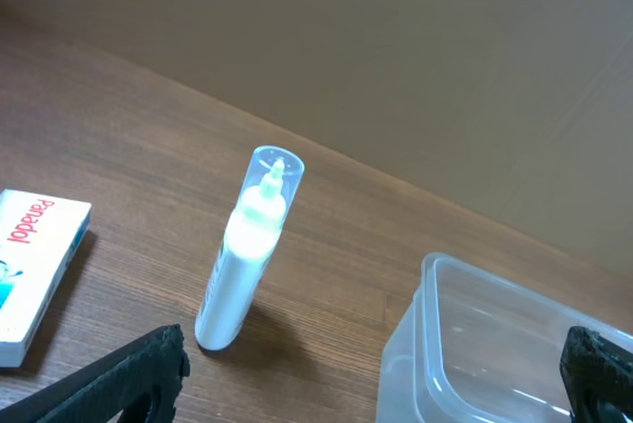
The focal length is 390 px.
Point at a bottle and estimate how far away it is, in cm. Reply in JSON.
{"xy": [274, 175], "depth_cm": 22.1}
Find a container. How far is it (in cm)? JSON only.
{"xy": [473, 349], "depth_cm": 31.6}
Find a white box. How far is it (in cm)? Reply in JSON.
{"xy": [38, 223], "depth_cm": 24.8}
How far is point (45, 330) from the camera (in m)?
0.23
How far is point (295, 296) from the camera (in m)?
0.33
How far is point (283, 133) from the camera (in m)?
0.58
